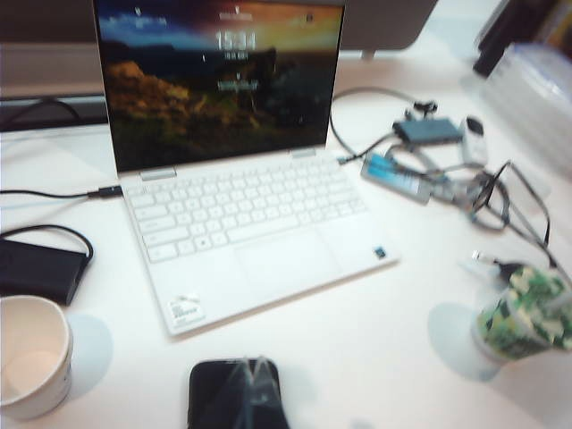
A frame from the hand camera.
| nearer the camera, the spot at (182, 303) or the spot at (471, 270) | The spot at (182, 303) |
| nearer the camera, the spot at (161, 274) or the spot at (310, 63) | The spot at (161, 274) |
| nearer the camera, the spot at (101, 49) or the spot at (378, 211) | The spot at (101, 49) |
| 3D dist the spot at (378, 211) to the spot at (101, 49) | 386 mm |
